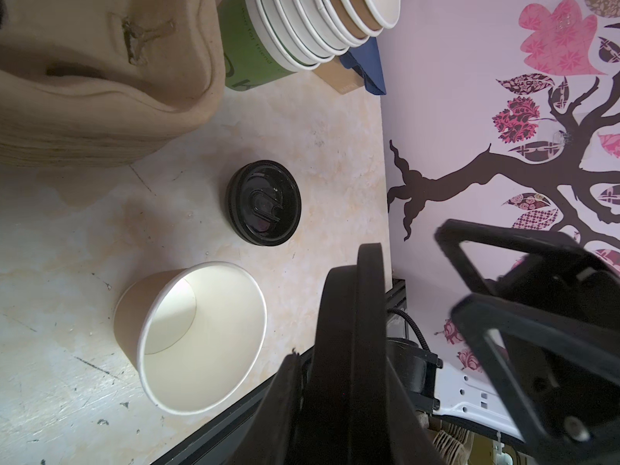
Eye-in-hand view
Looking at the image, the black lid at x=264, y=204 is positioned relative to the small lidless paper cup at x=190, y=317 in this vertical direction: up.
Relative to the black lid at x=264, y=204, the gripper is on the right.
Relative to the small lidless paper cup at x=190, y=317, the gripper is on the right.
